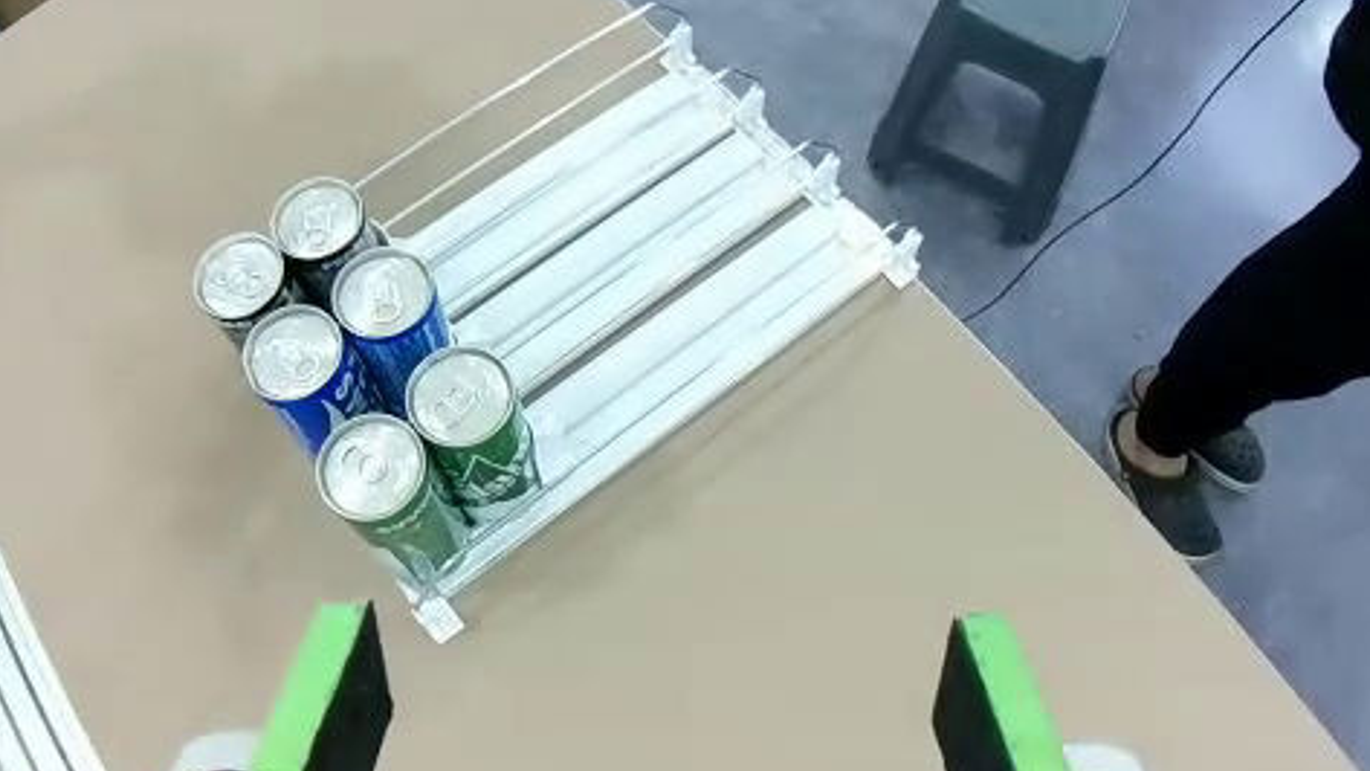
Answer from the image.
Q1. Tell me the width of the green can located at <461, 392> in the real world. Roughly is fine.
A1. The green can located at <461, 392> has a width of 2in.

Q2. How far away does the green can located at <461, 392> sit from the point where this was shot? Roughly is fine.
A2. The distance from the camera to the green can located at <461, 392> is 19in.

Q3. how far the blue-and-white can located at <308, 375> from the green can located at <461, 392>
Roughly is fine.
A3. Between the blue-and-white can located at <308, 375> and the green can located at <461, 392>, the distance is 3in.

